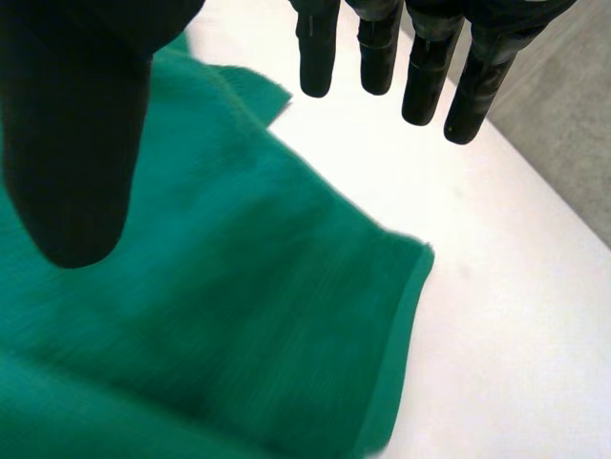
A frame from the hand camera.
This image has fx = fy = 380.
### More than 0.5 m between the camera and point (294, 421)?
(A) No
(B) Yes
(A) No

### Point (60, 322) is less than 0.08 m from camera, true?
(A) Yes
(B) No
(B) No

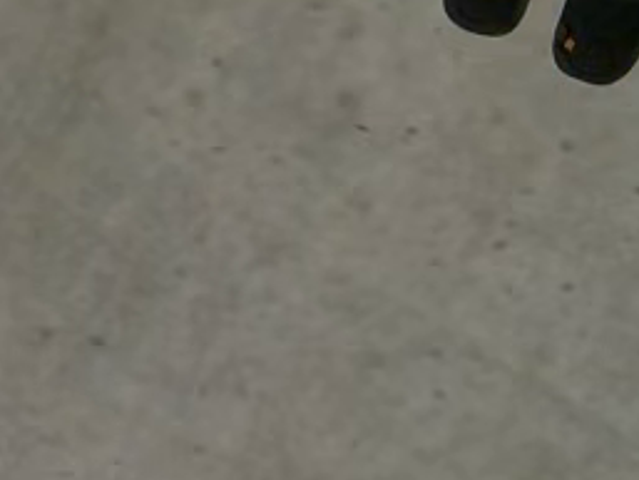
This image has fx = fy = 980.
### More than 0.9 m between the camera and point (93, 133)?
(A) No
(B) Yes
(A) No

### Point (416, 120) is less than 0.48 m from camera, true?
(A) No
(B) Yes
(A) No

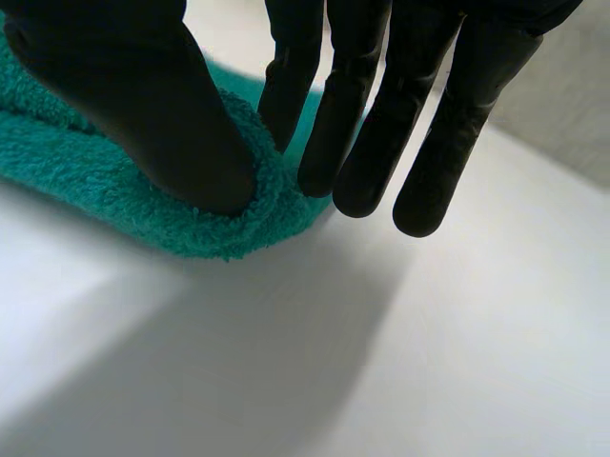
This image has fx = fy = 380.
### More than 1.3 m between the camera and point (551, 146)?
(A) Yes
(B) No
(B) No

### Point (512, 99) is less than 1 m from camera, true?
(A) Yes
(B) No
(A) Yes

